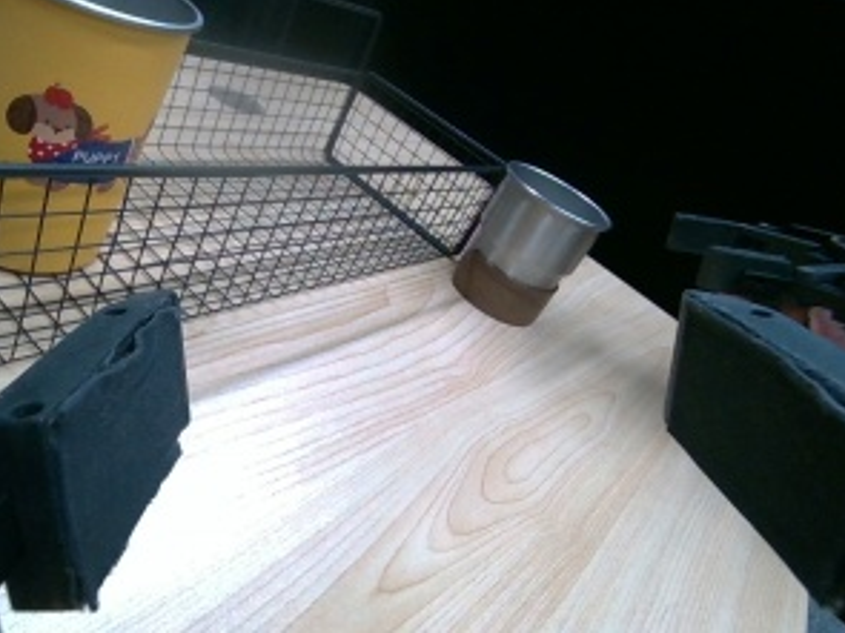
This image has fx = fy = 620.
Prompt: The steel cup — how wide is it in reality? Answer in centimetres. Digits only.
Response: 6.6

